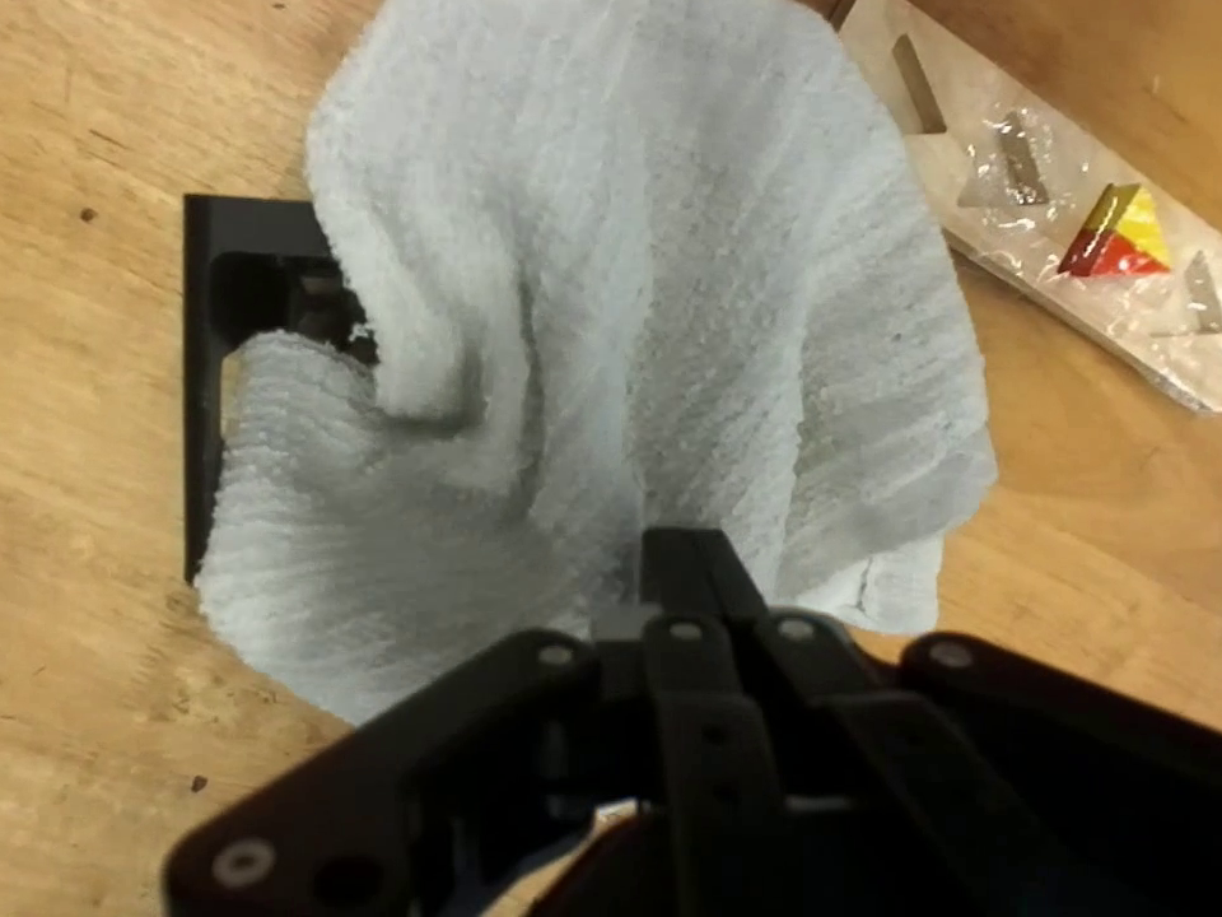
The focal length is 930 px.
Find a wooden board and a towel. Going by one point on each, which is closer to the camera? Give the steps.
Wooden board: at (1012, 167), depth: about 32.3 cm
Towel: at (623, 212), depth: about 16.6 cm
Depths: 16.6 < 32.3
Closer to the camera: towel
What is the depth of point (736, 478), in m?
0.168
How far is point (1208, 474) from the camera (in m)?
0.384
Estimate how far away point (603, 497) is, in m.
0.169
